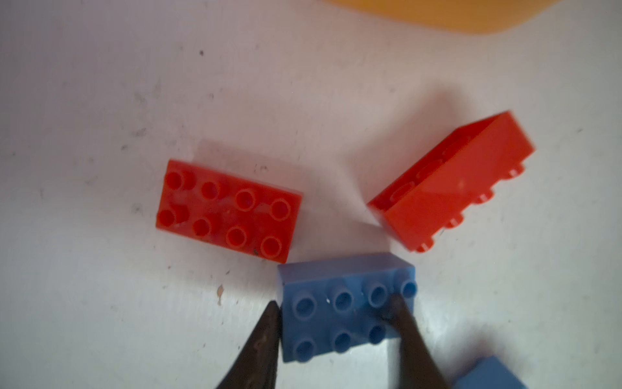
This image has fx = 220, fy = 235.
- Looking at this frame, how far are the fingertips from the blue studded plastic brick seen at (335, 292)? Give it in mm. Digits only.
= 19
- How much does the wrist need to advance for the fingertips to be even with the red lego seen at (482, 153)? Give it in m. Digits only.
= 0.023
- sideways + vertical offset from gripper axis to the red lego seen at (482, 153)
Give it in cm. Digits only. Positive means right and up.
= (+7.0, +6.1)
